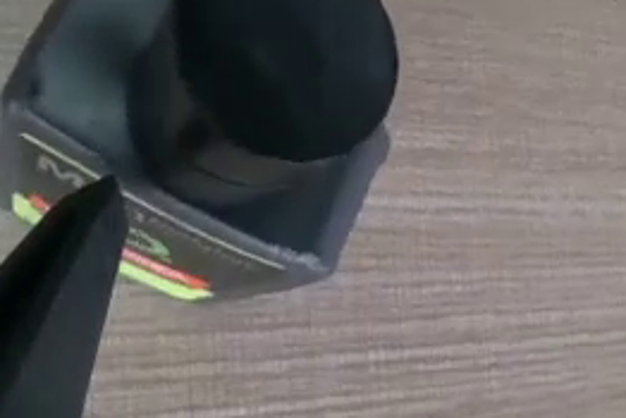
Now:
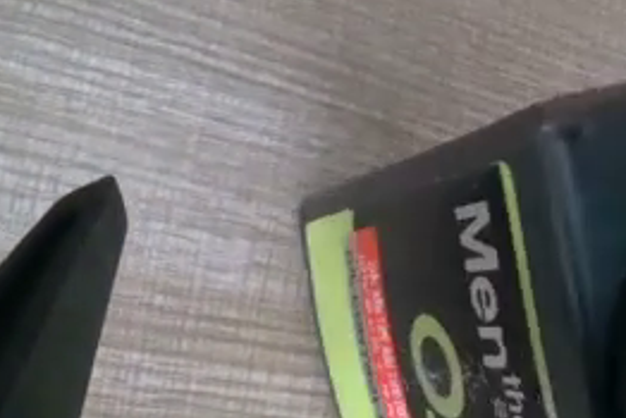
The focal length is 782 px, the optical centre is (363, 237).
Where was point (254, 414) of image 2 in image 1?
hidden
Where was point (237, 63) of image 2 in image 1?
out of view
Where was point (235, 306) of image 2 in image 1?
out of view
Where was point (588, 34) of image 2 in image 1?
out of view
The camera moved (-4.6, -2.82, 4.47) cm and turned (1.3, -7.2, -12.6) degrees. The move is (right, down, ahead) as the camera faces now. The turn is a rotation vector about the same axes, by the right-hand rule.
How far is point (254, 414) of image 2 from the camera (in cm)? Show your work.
In image 1: hidden, so can't triangulate
Estimated depth: about 16.6 cm
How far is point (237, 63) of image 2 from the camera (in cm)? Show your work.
In image 1: out of view, so can't triangulate
Estimated depth: about 17.0 cm
